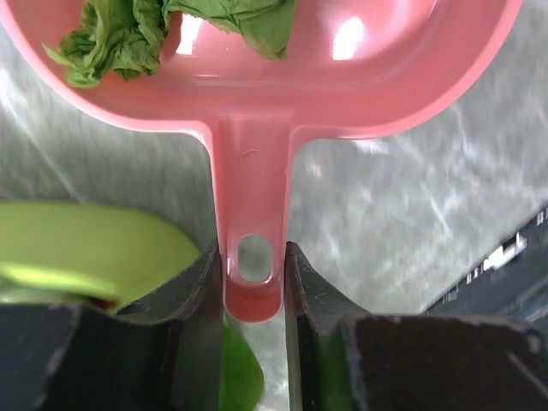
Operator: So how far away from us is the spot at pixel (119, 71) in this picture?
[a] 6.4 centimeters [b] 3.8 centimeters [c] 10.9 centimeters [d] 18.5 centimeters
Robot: [c]
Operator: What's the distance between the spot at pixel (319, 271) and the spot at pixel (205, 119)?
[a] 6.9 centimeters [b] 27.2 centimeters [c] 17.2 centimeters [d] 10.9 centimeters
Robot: [c]
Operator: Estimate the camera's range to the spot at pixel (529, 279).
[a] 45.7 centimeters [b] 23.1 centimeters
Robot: [b]
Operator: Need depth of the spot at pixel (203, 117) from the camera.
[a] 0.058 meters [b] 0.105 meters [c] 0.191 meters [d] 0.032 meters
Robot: [b]
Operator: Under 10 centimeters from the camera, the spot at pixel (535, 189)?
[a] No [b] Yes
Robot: [a]
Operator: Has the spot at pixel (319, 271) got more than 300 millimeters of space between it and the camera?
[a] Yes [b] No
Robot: [b]
